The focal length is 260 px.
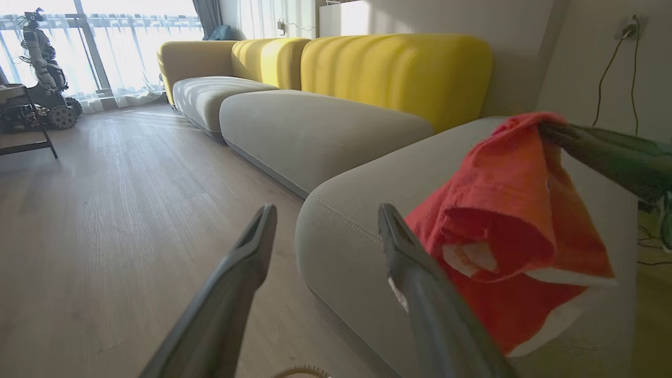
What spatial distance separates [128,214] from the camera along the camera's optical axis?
1077 millimetres

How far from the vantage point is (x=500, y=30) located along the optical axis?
1059mm

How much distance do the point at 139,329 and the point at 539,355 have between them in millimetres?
836

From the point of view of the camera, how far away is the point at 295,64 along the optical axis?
1874 mm

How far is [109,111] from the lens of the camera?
288.9 centimetres

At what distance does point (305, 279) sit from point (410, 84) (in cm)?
96.1

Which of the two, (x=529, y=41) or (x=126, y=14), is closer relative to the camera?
(x=529, y=41)

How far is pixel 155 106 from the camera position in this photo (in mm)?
3023

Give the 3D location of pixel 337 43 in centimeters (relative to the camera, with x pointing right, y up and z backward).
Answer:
(2.4, 81.8, -151.4)

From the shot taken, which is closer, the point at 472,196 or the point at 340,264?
the point at 472,196

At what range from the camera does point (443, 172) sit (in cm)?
56.5

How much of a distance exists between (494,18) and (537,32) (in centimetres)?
19.3

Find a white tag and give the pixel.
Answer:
[464,259]

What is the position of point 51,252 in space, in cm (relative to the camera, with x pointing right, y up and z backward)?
(-101.3, -25.9, -86.4)

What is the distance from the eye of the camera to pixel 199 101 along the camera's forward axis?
1.795 m

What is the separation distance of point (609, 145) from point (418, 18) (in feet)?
4.928

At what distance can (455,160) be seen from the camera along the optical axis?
615 millimetres
